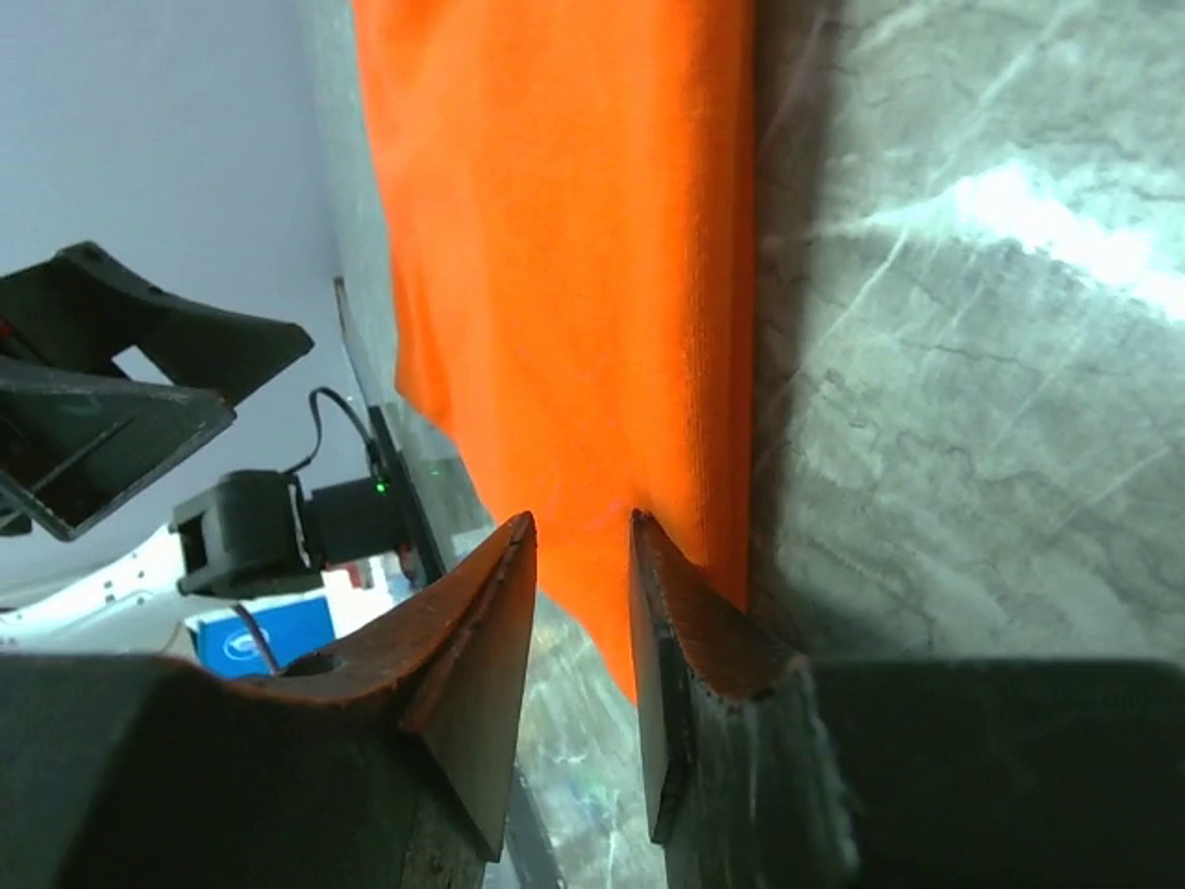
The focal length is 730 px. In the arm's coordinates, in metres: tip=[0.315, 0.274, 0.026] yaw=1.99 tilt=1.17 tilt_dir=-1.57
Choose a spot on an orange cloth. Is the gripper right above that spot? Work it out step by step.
Orange cloth: at (561, 143)
Where the gripper would land: (606, 524)
Gap right in the picture: about -0.018 m
Gap up in the picture: about 0.072 m
Picture right, in the arm's axes = (cos(yaw), sin(yaw)) = (cos(1.99), sin(1.99)) = (-0.407, 0.913)
Picture up, in the arm's axes = (-sin(yaw), cos(yaw)) = (-0.913, -0.407)
Move = gap right * picture right + gap up * picture up = -0.018 * (-0.407, 0.913) + 0.072 * (-0.913, -0.407) = (-0.058, -0.046) m
Goal = tip + move = (0.315, 0.274) + (-0.058, -0.046) = (0.257, 0.228) m
Distance to move = sqrt((-0.058)^2 + (-0.046)^2) = 0.074 m
Lined up (within 0.02 m)? 0.074 >= 0.02, so no
